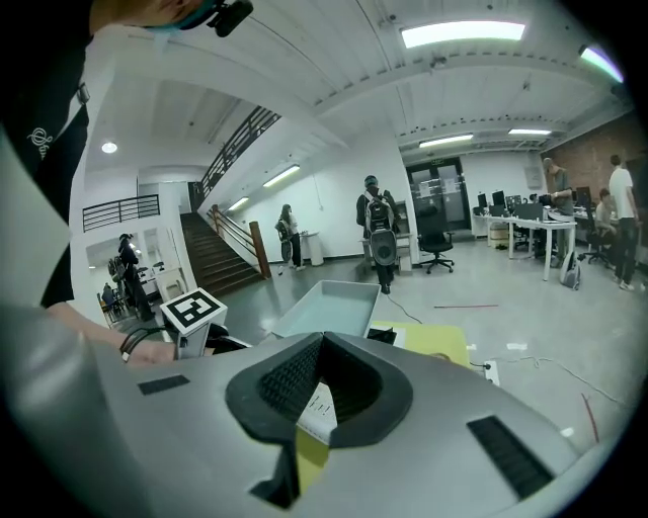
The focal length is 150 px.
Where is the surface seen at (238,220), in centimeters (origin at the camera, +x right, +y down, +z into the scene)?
(-331.2, -155.8, 546.8)

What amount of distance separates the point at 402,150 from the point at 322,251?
3.460 m

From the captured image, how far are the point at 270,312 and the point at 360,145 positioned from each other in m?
3.506

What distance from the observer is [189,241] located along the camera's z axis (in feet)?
6.878

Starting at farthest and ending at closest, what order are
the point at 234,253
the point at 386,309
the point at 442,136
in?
the point at 234,253 > the point at 442,136 > the point at 386,309

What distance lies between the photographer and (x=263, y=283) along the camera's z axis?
2962 millimetres

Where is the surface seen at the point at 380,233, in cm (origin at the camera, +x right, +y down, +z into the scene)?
(82.1, -38.2, 211.2)

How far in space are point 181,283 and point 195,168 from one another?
6.376 m

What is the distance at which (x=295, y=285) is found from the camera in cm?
250.1

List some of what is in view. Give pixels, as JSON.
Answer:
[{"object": "pan", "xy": [328, 307]}]

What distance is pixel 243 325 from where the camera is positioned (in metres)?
1.521

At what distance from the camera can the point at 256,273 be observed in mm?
3414

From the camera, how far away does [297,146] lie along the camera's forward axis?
273.6 cm

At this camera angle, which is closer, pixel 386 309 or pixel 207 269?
pixel 386 309

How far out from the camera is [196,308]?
0.524ft

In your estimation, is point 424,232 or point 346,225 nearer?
point 424,232

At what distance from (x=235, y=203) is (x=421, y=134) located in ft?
18.332

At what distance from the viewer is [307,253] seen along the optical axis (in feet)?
13.366
